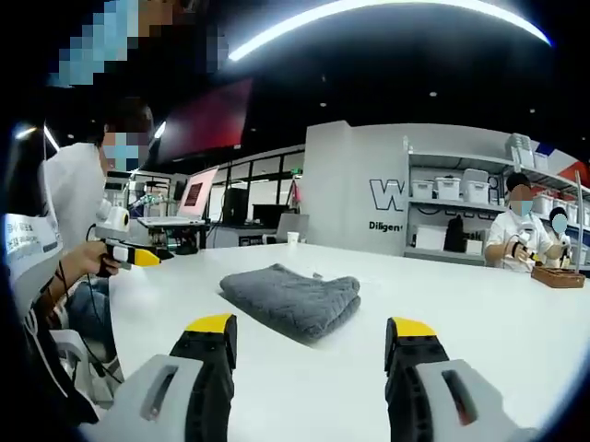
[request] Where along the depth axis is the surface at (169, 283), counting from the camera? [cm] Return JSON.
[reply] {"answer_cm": 35.7}
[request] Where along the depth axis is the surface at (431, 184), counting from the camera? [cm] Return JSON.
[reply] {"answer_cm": 191.4}
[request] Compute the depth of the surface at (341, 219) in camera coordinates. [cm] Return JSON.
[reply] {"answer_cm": 288.1}
